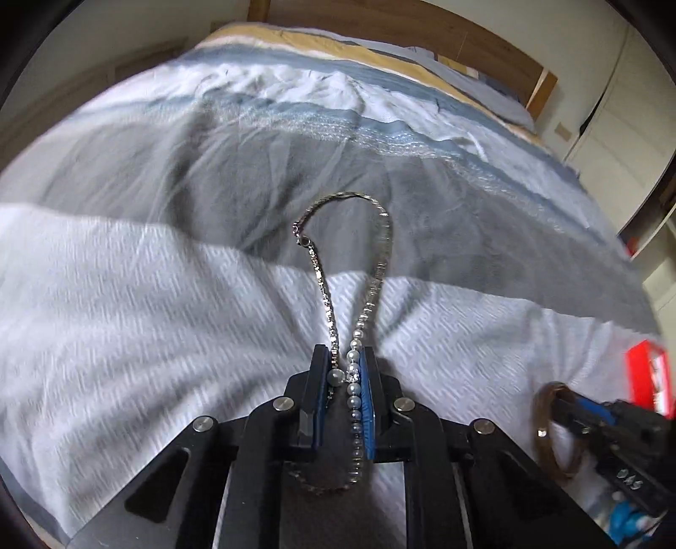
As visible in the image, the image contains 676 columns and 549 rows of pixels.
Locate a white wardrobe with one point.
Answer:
(625, 126)

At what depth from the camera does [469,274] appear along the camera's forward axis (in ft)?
0.513

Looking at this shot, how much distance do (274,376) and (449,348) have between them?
0.277 ft

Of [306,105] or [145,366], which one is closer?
[145,366]

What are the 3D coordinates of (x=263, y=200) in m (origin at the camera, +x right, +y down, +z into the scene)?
(-0.050, -0.054, 0.150)

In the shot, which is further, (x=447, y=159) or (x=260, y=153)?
(x=447, y=159)

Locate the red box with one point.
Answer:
(642,372)

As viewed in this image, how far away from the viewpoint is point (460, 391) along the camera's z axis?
10.9 centimetres

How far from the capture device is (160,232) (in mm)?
114

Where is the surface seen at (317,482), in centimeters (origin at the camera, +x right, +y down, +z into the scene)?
(-1.0, 7.2, 7.6)

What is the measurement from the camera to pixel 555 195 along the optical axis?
0.396 metres

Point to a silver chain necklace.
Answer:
[382, 262]

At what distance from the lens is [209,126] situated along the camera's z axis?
0.188 m

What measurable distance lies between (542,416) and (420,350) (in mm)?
91

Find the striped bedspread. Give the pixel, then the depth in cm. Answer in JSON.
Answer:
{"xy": [168, 317], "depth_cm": 9.3}

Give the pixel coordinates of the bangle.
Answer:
(542, 405)

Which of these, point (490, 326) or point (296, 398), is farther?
point (490, 326)

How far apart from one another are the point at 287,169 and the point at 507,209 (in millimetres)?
235

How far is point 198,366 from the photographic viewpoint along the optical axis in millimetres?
87

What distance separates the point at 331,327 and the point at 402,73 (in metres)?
1.049

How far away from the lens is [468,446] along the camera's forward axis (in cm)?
6.0

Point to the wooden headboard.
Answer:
(380, 25)

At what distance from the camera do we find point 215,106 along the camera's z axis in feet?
0.720
